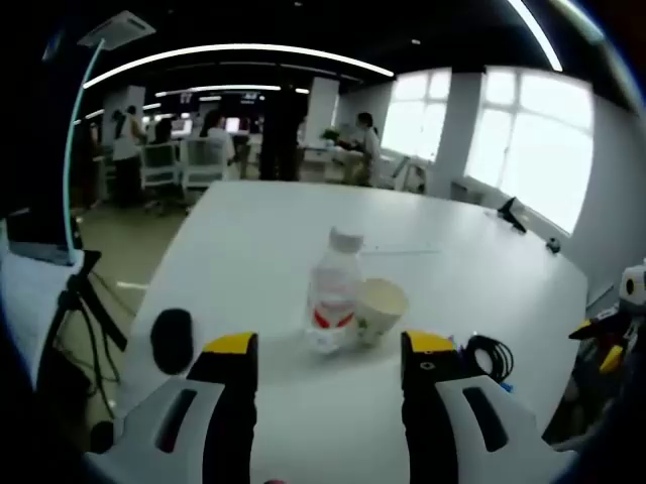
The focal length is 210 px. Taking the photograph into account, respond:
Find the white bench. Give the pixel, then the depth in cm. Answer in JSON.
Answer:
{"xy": [273, 252], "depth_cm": 44.8}

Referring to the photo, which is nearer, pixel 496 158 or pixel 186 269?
pixel 186 269

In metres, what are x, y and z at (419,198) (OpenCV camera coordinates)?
(0.499, -0.242, 1.114)

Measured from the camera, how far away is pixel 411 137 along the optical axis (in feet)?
11.293

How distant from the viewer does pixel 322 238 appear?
53.9 centimetres

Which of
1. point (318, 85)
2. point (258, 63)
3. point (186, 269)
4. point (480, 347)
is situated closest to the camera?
point (480, 347)

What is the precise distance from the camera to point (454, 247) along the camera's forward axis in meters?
0.627

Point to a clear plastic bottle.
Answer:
(332, 291)

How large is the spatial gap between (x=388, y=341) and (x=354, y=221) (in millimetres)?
428

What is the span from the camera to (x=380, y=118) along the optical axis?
4284 mm

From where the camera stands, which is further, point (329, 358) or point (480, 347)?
point (480, 347)

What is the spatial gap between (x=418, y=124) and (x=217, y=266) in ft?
13.131

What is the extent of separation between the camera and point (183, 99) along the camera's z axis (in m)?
1.999

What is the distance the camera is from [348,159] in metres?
3.360

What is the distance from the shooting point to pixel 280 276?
0.385m

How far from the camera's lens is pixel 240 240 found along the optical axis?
46.5 cm

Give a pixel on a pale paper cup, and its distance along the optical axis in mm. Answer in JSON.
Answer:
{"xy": [380, 310], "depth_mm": 243}

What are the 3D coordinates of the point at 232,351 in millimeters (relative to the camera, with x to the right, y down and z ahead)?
(-45, 51, 83)

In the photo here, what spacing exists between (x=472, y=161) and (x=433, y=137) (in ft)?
3.037

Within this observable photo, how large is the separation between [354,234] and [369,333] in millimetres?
152
